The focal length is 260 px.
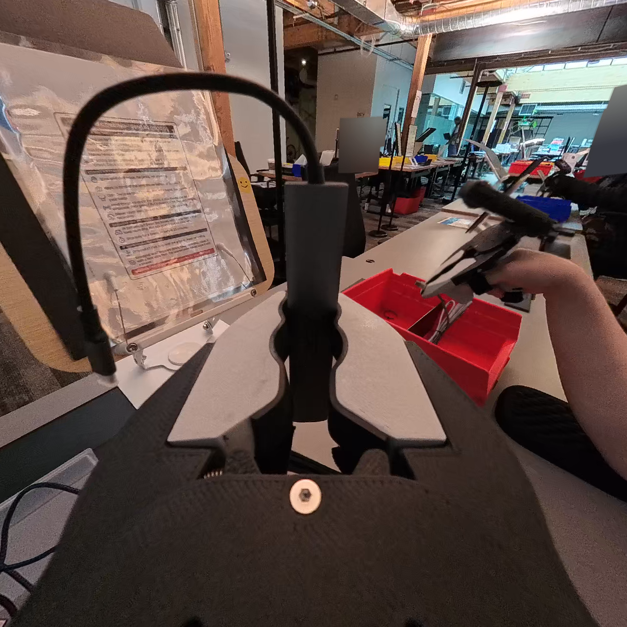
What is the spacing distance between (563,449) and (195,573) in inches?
19.98

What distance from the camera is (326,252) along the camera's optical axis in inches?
3.85

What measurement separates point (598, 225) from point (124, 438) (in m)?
2.443

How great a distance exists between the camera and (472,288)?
1.284 feet

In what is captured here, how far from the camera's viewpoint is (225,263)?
1.384 ft

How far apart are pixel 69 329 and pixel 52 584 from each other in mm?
337

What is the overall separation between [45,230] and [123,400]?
0.270 metres

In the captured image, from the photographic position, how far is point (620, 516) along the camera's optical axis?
31.5 cm

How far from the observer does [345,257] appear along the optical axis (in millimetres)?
973

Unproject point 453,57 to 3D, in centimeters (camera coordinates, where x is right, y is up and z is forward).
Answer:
(258.7, 474.2, 487.5)

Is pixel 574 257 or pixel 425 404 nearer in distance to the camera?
pixel 425 404

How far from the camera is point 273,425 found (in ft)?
0.233

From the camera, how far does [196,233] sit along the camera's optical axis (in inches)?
15.22

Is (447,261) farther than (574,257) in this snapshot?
No

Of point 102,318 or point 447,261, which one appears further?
point 447,261

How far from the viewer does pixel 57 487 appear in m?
0.213

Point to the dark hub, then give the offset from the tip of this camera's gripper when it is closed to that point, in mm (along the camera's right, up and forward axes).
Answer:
(313, 258), offset (1, 12, -46)

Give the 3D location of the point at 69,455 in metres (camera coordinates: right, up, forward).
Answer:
(-0.322, -0.187, 0.347)
